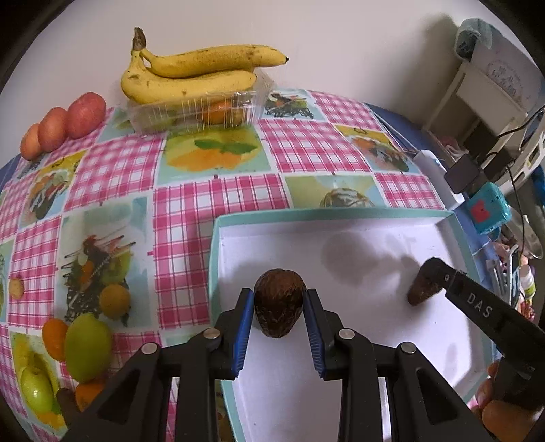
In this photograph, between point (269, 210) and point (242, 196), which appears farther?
point (242, 196)

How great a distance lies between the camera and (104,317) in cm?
11.5

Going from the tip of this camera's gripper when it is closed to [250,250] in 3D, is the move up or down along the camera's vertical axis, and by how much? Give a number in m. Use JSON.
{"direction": "up", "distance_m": 0.026}

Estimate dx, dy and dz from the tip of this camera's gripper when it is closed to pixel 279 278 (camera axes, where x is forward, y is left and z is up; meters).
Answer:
(-0.009, -0.002, 0.011)

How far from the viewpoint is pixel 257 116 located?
23.4 centimetres

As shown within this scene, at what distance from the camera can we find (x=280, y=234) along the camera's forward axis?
171 mm

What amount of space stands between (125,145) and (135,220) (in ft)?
0.416

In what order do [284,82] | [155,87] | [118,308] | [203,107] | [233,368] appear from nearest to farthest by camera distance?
[233,368] < [118,308] < [155,87] < [203,107] < [284,82]

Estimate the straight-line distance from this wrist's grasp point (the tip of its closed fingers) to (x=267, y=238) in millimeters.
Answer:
51

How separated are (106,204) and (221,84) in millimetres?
178

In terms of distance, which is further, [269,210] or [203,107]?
[203,107]

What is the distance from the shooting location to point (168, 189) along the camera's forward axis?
0.171 meters

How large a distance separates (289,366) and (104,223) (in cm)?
19.9

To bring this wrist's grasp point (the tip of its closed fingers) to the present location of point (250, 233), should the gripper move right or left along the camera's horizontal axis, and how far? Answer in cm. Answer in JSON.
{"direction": "left", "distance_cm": 1.9}

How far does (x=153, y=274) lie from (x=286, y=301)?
0.105 meters

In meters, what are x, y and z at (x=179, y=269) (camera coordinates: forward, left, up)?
(0.148, 0.074, -0.023)

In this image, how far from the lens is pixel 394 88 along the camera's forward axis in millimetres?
346

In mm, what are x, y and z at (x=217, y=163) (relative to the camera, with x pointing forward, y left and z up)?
(194, 58, 75)

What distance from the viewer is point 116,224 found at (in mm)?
149

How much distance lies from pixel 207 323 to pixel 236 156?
0.161 meters

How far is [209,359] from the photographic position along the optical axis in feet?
0.206

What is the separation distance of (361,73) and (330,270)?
427 mm

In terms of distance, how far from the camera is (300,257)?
0.167 metres

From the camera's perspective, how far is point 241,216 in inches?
5.70

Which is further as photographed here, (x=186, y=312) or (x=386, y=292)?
(x=386, y=292)

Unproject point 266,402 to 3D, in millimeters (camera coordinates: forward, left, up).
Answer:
(112, 7, -113)

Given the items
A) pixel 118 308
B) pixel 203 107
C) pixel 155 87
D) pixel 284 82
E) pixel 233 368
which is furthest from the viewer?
pixel 284 82
